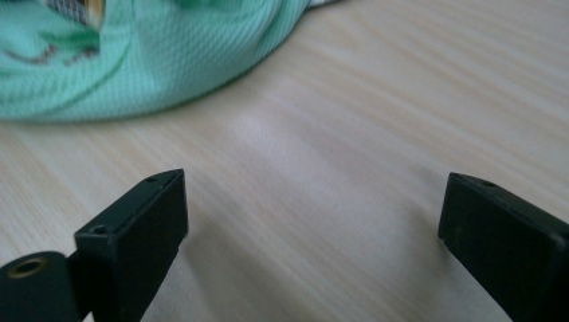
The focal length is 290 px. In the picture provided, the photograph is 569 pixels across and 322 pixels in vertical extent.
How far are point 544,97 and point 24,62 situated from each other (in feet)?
0.768

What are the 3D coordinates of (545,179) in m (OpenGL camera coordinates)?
(0.099, -0.007, -0.110)

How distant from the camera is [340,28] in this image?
0.147 m

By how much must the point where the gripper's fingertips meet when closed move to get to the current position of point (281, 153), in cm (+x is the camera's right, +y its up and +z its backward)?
(-1.0, 0.9, -0.4)

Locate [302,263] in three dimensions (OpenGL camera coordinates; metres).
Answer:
(0.006, -0.035, -0.098)

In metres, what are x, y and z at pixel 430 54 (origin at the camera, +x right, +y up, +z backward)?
(0.070, 0.051, -0.139)

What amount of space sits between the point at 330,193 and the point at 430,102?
62mm

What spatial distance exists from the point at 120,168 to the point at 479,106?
0.152 meters

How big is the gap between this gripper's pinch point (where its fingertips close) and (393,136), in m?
0.041

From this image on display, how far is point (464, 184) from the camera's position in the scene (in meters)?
0.076

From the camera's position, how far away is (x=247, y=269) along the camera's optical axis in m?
0.098

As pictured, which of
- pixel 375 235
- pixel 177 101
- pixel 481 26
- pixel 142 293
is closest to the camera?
pixel 142 293

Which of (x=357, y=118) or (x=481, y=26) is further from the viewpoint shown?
(x=481, y=26)

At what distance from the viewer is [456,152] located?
0.381 ft

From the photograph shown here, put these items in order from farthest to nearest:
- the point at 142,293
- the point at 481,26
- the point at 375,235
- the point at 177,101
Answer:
the point at 481,26, the point at 177,101, the point at 375,235, the point at 142,293

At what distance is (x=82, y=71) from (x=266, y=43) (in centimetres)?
7.7

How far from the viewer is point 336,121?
12.3 cm

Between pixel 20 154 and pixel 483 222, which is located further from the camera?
pixel 20 154

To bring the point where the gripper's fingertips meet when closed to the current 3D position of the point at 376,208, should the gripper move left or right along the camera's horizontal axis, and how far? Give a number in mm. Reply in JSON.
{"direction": "right", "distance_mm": 25}

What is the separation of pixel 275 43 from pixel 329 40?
2.7 centimetres

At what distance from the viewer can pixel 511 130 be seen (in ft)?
0.394

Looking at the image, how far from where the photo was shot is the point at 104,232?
0.182 feet

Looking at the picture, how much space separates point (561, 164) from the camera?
112 mm

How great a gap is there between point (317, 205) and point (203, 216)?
0.042 m

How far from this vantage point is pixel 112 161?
11.6cm

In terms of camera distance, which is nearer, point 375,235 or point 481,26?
point 375,235

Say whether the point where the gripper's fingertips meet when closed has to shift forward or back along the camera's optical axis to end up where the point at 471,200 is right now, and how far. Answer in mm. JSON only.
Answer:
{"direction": "back", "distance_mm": 39}
